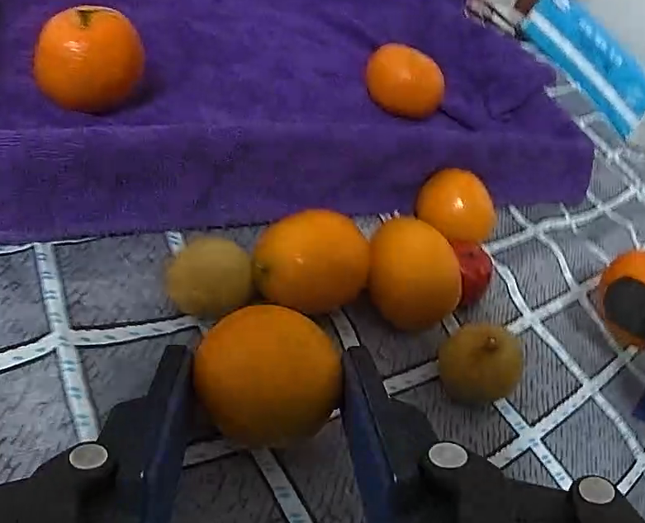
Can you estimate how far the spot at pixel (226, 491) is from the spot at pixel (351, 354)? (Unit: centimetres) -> About 4.5cm.
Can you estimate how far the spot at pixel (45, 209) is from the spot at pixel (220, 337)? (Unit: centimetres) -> About 6.5cm.
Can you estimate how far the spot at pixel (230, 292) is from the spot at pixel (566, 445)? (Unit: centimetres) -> About 12.6cm.
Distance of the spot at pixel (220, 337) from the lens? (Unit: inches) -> About 4.4in.
